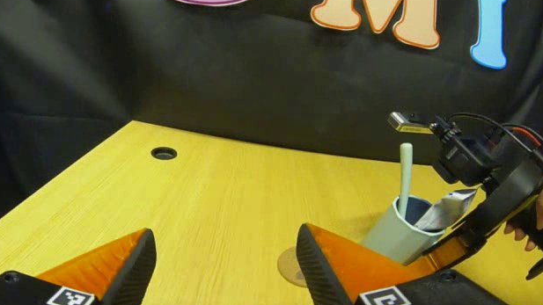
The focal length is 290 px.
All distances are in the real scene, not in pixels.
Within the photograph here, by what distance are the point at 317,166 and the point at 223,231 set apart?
0.33m

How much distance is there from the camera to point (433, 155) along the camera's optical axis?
74.5cm

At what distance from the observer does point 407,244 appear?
0.999 ft

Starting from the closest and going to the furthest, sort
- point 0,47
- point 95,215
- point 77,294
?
point 77,294 → point 95,215 → point 0,47

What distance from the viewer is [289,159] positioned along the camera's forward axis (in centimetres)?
65.3

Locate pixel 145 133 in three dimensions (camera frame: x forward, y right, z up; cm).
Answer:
(60.1, -28.9, 4.5)

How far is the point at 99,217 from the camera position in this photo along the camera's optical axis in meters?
0.33

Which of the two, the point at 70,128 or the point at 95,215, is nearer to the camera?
the point at 95,215

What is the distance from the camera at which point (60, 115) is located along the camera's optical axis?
0.55 metres

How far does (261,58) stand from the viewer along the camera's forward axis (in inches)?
22.43

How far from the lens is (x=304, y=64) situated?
0.58 metres

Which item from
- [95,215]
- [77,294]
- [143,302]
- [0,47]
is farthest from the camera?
[0,47]

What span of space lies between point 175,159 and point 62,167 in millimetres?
397

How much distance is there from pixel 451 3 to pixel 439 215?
0.61m

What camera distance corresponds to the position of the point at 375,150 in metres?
0.72

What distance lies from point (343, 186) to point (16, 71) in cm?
83.5

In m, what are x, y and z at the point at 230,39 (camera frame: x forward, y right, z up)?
(0.539, -0.083, 0.266)

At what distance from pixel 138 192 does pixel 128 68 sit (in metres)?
0.34

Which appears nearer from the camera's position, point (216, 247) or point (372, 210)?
point (216, 247)

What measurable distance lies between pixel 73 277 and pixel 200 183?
0.41 meters

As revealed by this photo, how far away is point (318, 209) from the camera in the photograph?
1.604 feet

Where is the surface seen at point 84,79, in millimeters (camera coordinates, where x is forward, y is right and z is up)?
(526, -430, 181)
